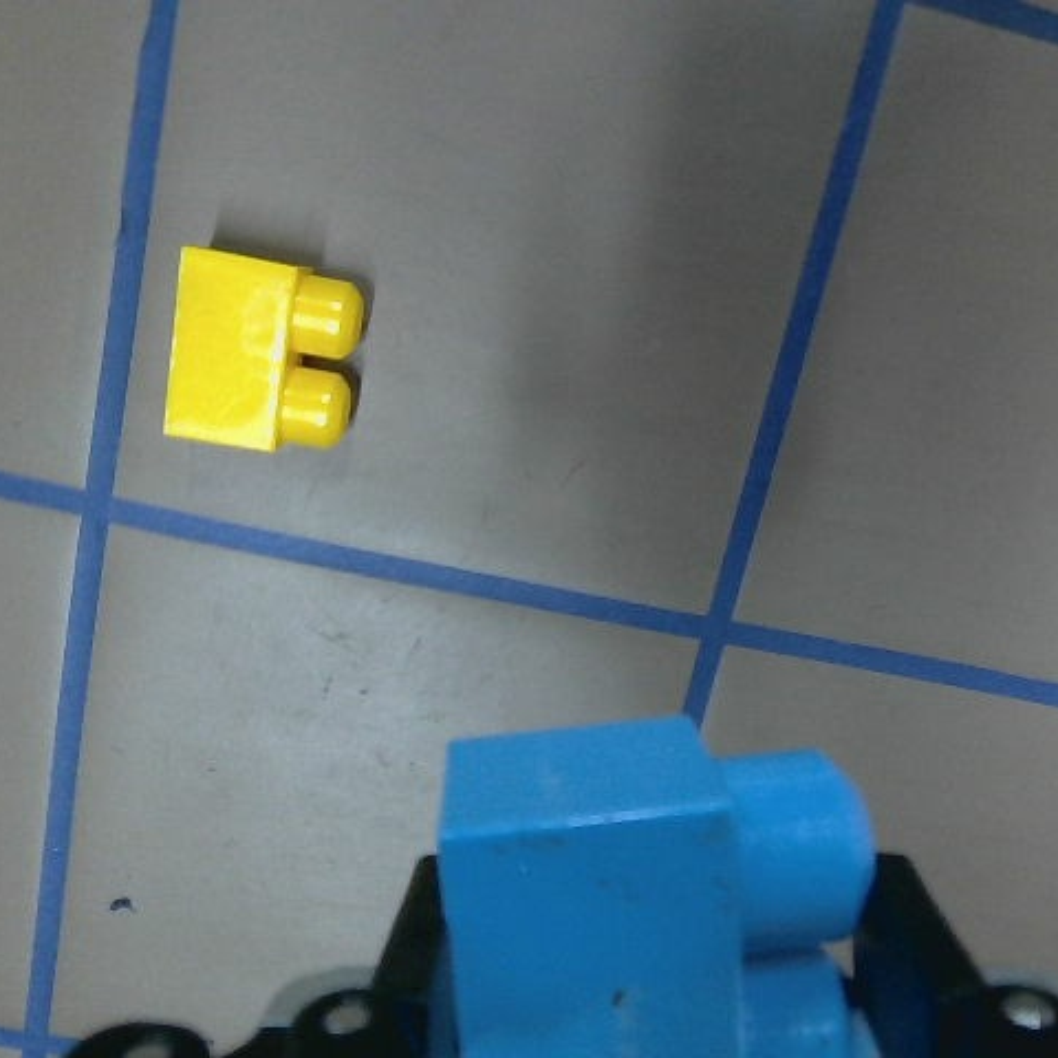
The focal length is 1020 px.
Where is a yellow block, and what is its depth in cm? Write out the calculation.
Location: (250, 314)
Opposite edges: (256, 448), (274, 263)
Apparent size = √((274 − 256)² + (448 − 263)²) = 186 px
Real size ≈ 6.2 cm
Depth = focal length × real size ÷ apparent size = 1020 × 6.2 ÷ 186 = 34.0 cm
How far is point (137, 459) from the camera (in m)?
0.377
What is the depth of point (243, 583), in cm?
39.0
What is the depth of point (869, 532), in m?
0.402
